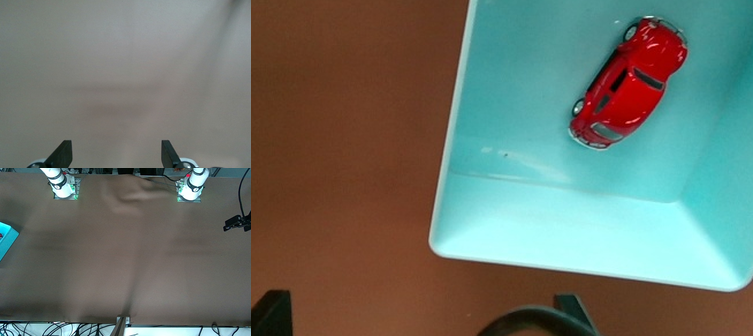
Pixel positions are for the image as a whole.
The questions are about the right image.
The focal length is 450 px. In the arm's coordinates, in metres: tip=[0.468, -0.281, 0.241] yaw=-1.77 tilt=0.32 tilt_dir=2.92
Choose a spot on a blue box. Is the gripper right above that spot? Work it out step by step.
Blue box: pixel (543, 241)
Going straight down, the gripper lands at: (441, 92)
Error right in the image ~ 0.078 m
Error up in the image ~ -0.093 m
Image right, in the arm's axes = (cos(yaw), sin(yaw)) = (cos(-1.77), sin(-1.77)) = (-0.198, -0.980)
Image up, in the arm's axes = (-sin(yaw), cos(yaw)) = (0.980, -0.198)
Move = error right * image right + error up * image up = 0.078 * (-0.198, -0.980) + (-0.093) * (0.980, -0.198) = (-0.107, -0.058) m
New position = tip + move = (0.468, -0.281) + (-0.107, -0.058) = (0.361, -0.339) m
Length of the move = sqrt((-0.107)**2 + (-0.058)**2) = 0.122 m
Lined up (within 0.02 m)? 0.122 >= 0.02, so no
